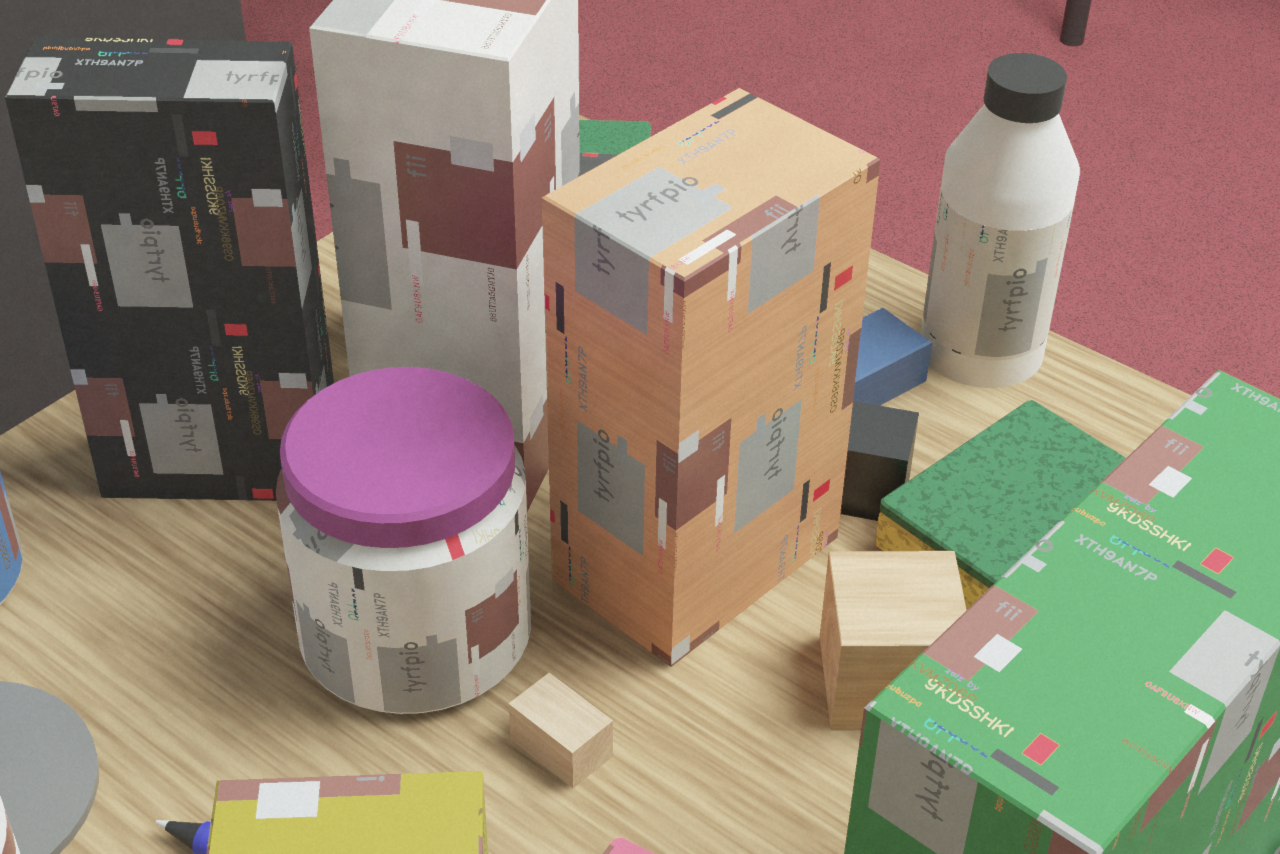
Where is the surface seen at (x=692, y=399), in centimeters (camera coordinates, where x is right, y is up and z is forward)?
(1.7, 0.9, 59.8)

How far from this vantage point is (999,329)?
0.77m

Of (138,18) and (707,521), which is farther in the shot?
(138,18)

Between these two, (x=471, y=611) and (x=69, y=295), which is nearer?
(x=471, y=611)

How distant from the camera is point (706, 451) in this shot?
621 mm

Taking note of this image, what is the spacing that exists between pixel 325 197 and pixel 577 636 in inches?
52.98

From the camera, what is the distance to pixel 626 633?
0.69m

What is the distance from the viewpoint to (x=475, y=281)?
2.181ft

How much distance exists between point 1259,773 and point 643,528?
0.23 m

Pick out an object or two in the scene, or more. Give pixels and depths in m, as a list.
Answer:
- box (176, 254): 0.660 m

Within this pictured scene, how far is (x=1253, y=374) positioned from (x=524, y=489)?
1284 millimetres

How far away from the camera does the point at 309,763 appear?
0.64 meters

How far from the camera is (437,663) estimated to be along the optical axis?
637 mm

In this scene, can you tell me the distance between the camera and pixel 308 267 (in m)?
0.69

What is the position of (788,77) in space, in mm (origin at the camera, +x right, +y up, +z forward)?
(168, 395, 2150)

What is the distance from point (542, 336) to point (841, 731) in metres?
0.18

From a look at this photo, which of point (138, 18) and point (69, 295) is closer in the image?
point (69, 295)

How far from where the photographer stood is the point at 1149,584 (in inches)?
17.21
